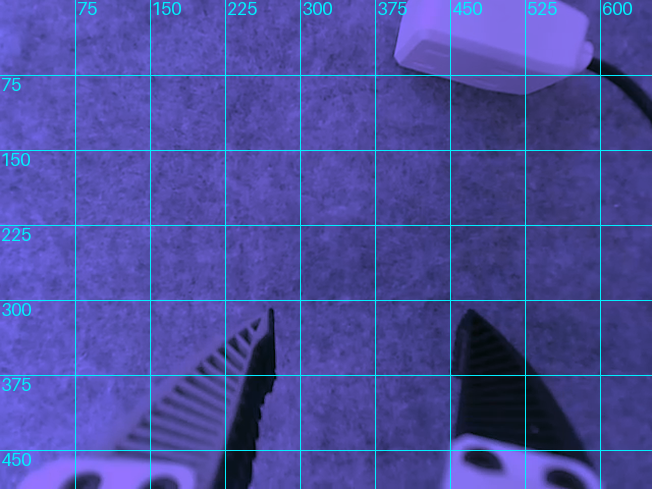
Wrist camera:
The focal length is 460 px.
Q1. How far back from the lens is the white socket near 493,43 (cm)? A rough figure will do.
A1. 13

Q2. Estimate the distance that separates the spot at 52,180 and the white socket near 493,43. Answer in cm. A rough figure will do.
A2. 15

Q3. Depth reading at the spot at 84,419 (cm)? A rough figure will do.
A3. 16

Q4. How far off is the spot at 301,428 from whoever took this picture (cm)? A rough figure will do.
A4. 16

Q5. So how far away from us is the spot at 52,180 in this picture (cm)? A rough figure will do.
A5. 16

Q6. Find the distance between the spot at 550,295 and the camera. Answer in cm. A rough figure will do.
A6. 16

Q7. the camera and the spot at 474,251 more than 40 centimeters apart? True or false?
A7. false

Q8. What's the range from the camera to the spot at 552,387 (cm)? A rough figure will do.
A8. 16

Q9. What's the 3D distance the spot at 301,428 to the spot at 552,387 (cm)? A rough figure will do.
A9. 9

